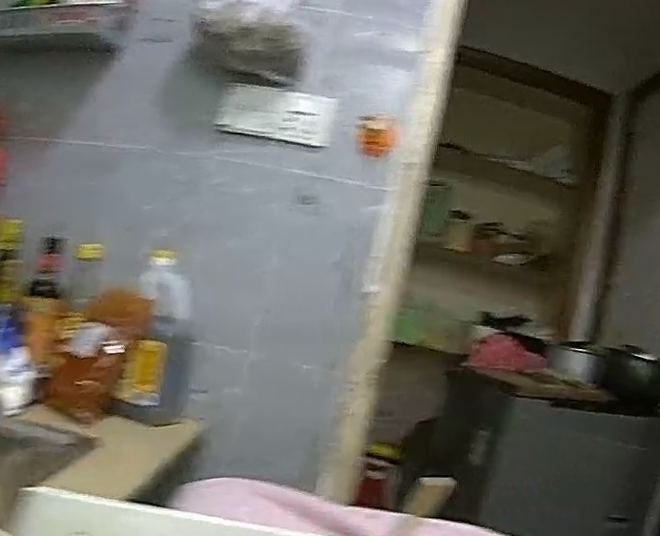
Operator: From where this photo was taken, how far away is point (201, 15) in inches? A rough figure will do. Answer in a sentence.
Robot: The z-distance from the camera to point (201, 15) is 33 in.
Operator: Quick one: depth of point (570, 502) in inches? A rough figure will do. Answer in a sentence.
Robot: The distance between the lens and point (570, 502) is 48 in.
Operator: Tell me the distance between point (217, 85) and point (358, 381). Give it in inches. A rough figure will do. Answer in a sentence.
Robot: In the real scene, point (217, 85) and point (358, 381) are separated by 21 in, point to point.
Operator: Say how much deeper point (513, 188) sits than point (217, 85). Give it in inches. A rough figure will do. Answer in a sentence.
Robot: Behind point (217, 85), at a greater camera distance, sits point (513, 188), by 52 in.
